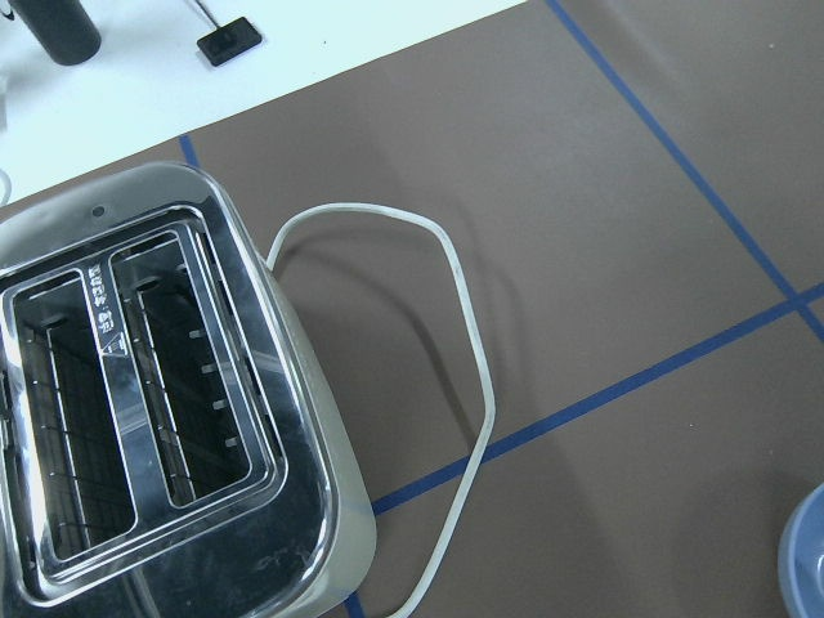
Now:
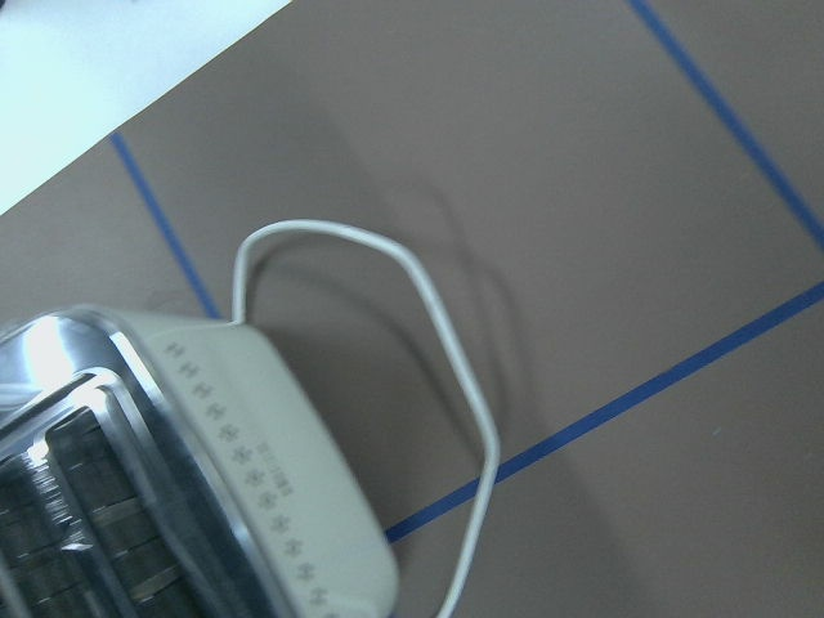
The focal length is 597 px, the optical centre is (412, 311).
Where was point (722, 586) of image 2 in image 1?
out of view
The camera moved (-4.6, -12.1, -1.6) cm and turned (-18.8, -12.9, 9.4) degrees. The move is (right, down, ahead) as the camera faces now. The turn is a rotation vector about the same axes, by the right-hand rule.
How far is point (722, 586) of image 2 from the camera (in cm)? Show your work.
Same point in image 1: out of view, so can't triangulate
Estimated depth ≈ 40.6 cm
